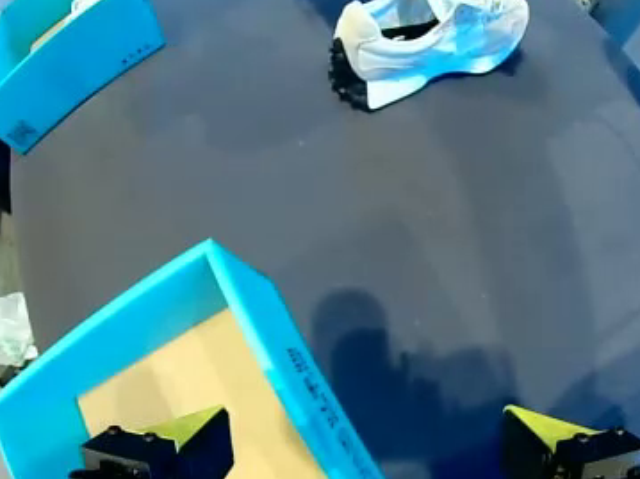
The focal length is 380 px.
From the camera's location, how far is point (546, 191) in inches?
14.27

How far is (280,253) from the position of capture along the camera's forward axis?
377 millimetres

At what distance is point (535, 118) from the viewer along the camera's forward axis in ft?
1.277

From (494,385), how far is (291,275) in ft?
0.746

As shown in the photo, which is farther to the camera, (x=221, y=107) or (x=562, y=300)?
(x=221, y=107)

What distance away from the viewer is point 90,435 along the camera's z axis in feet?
1.116

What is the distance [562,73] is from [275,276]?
0.460 meters

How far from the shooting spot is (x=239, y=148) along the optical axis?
41.8 cm

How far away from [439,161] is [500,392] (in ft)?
0.816

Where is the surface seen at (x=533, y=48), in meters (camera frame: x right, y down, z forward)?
(0.289, -0.279, 0.421)

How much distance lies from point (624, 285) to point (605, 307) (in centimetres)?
4.1

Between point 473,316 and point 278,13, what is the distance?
482mm

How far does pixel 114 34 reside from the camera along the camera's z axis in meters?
0.422

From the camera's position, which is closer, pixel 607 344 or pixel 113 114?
pixel 607 344

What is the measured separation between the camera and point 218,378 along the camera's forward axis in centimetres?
34.5

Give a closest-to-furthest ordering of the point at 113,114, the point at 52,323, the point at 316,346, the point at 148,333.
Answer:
the point at 148,333 → the point at 316,346 → the point at 52,323 → the point at 113,114

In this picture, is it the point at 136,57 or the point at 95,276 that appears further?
the point at 136,57

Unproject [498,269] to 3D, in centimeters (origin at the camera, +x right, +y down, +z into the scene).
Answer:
(17.7, 2.9, 34.6)

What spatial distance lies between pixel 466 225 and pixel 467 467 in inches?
9.67

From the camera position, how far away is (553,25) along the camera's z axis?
17.02 inches

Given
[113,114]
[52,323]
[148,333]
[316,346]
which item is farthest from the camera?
[113,114]

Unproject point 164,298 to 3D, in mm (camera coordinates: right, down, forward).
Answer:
(-115, 41, 260)

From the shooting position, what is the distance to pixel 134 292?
233 mm
